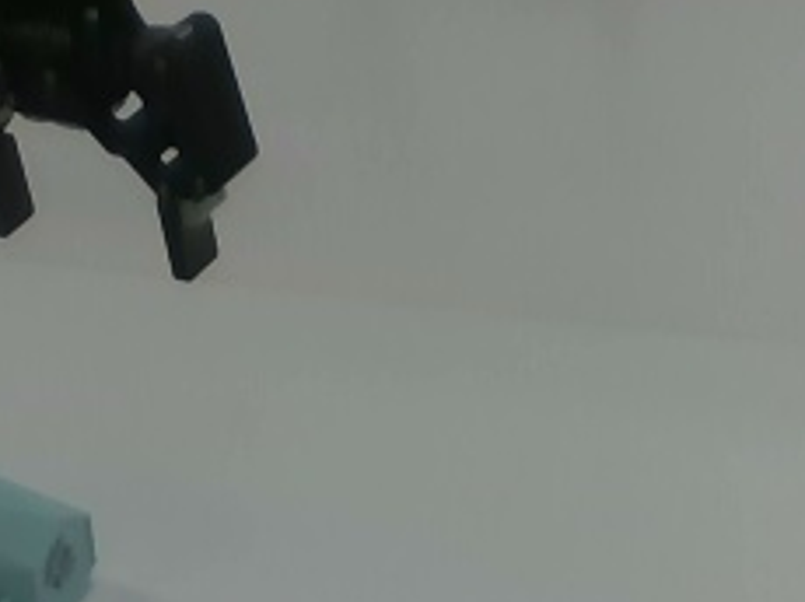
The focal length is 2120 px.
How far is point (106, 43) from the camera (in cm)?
73.7
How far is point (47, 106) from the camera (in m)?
0.774
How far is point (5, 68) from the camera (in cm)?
76.5
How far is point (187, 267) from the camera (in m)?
0.785
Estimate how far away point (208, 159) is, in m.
0.741
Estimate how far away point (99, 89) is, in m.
0.753
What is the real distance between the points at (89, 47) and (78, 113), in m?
0.026
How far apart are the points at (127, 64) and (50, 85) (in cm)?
3.0
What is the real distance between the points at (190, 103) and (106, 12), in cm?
4.4
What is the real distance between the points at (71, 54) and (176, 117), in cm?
4.6
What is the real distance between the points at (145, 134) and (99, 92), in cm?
2.2
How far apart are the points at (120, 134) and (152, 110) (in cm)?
1.8
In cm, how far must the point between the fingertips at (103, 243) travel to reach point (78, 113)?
7.5
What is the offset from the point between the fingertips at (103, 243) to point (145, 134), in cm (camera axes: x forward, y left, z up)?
-6.4, -2.1, 3.3
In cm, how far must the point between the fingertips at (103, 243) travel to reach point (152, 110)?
7.6
